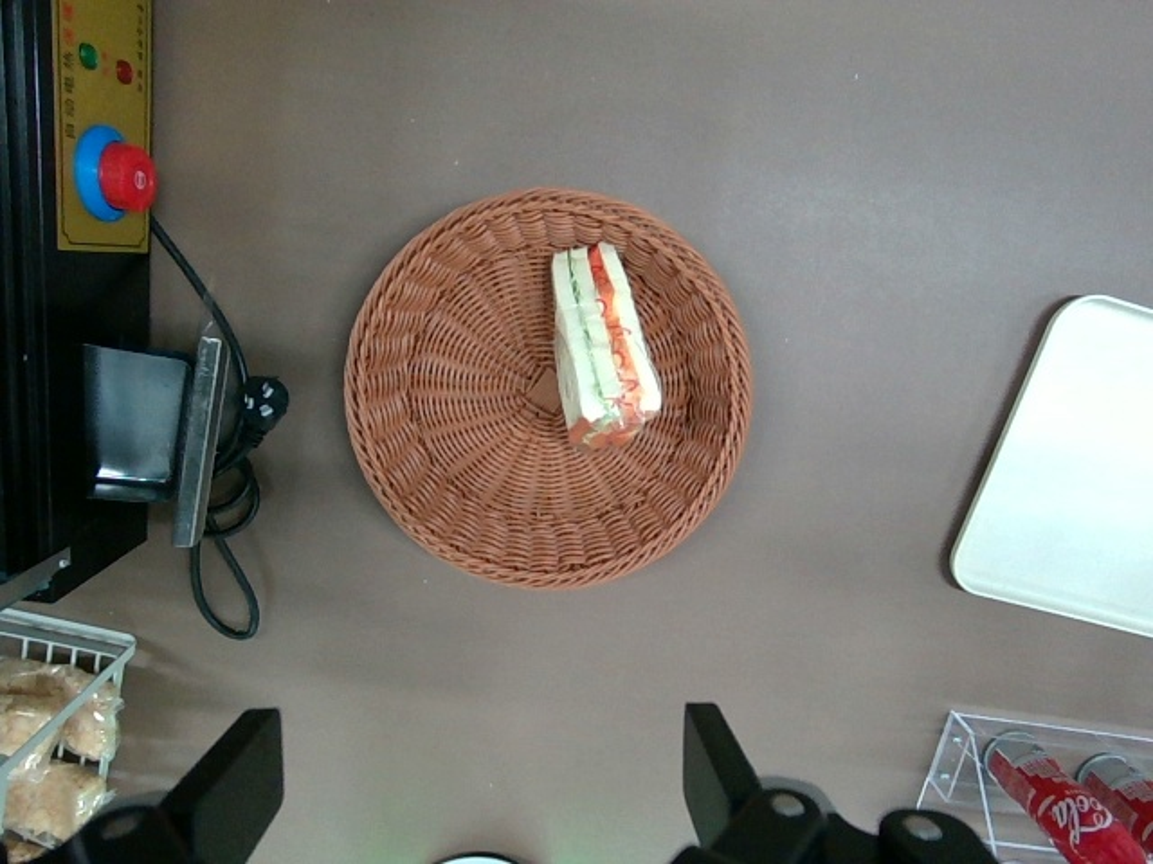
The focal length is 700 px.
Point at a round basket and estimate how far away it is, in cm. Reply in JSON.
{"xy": [465, 454], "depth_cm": 54.8}
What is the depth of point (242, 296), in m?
0.525
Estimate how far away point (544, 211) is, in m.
0.475
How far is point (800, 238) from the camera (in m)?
0.533
